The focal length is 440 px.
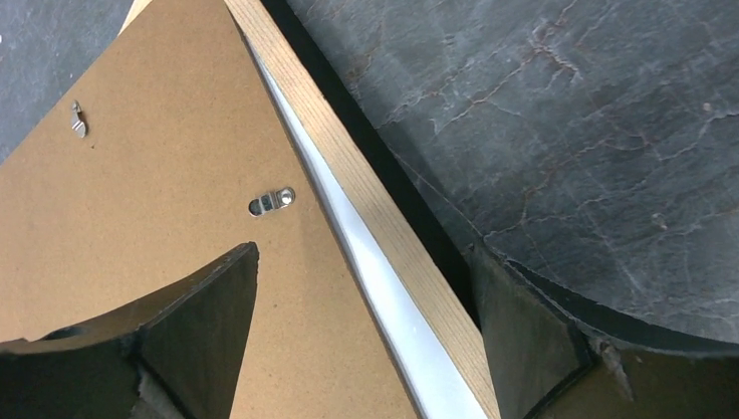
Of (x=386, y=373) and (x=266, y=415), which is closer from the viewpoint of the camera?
(x=386, y=373)

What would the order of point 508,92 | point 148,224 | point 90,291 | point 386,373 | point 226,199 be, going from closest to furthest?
point 508,92
point 386,373
point 226,199
point 148,224
point 90,291

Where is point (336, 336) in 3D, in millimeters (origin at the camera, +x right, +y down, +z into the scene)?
(-14, 53, 183)

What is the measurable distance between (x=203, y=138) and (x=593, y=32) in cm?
16.9

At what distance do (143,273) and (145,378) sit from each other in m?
0.196

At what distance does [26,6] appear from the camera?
33.7 centimetres

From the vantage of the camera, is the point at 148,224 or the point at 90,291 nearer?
the point at 148,224

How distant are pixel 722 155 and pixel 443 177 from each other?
8.0 centimetres

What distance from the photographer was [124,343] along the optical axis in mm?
68

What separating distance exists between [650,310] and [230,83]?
0.604 feet

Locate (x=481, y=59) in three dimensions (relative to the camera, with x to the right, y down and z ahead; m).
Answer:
(0.038, -0.051, 0.146)

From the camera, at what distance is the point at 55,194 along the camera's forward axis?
28.7 centimetres

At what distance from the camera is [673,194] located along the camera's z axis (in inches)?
4.79

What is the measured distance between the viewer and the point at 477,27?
0.479 feet

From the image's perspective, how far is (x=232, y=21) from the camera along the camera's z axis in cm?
19.3

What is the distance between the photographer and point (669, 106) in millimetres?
120

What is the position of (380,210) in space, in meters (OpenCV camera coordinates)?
(0.004, 0.000, 0.157)

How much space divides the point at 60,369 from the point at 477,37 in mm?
143

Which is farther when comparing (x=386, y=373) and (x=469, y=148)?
(x=386, y=373)

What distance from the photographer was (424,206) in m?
0.163

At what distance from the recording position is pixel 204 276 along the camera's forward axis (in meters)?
0.108

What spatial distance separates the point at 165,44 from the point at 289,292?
0.456 feet

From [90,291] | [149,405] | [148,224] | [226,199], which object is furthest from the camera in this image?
[90,291]
